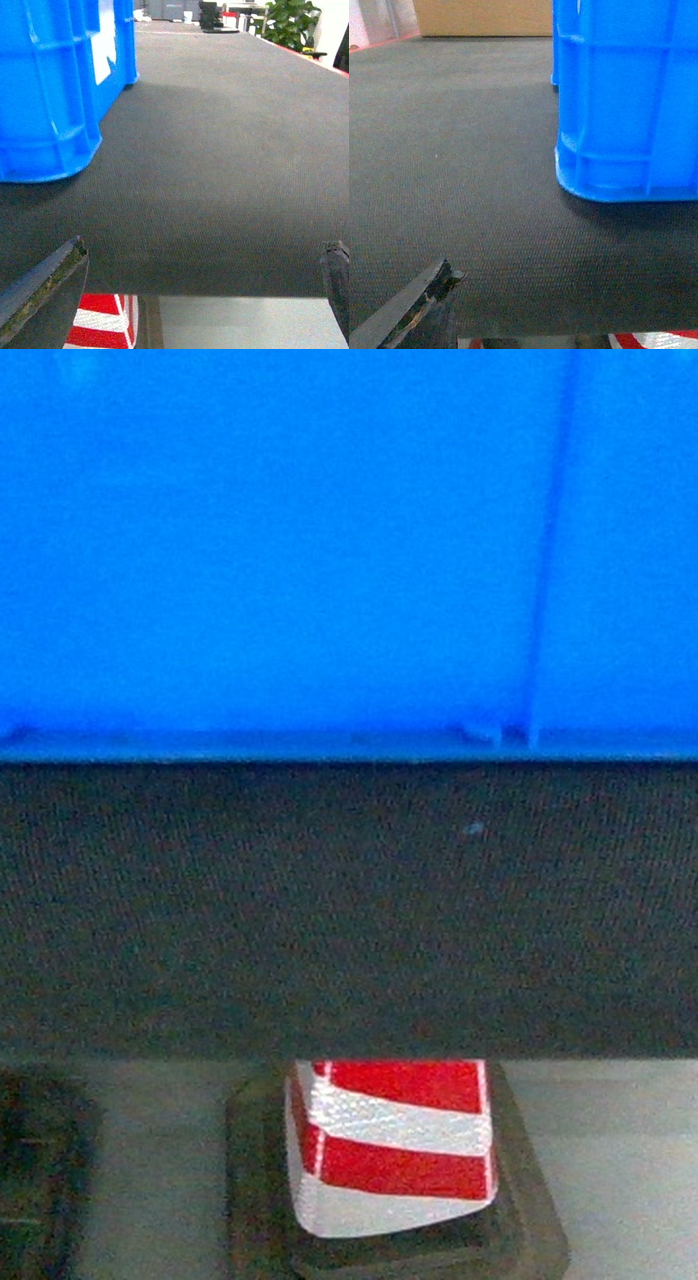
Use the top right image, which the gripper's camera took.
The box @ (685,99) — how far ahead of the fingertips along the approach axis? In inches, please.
3.6 in forward.
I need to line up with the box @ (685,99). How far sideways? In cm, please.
My estimate is 5.8 cm to the right.
